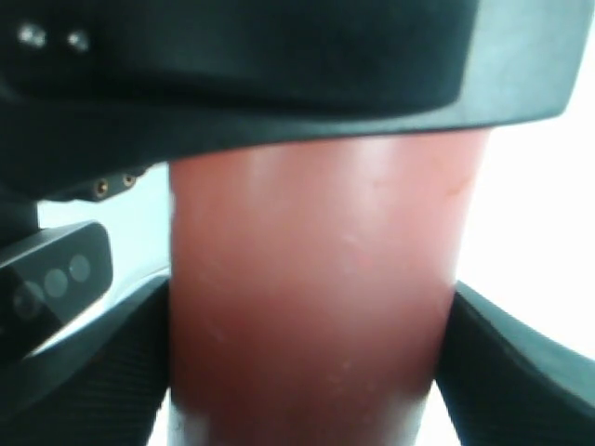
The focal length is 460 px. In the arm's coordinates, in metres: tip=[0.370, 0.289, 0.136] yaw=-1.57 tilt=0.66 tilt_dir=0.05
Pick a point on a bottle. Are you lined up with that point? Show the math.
Bottle: at (316, 260)
Spot straight below the gripper: (303, 340)
Gap right in the image: about 0.002 m
Gap up in the image: about 0.009 m
Image right, in the arm's axes = (cos(yaw), sin(yaw)) = (cos(-1.57), sin(-1.57)) = (0.001, -1.000)
Image up, in the arm's axes = (-sin(yaw), cos(yaw)) = (1.000, 0.001)
Move = gap right * image right + gap up * image up = 0.002 * (0.001, -1.000) + 0.009 * (1.000, 0.001) = (0.009, -0.002) m
Goal = tip + move = (0.370, 0.289) + (0.009, -0.002) = (0.379, 0.287) m
Distance to move = sqrt(0.009^2 + (-0.002)^2) = 0.009 m
Lined up (within 0.02 m)? 0.009 < 0.02, so yes
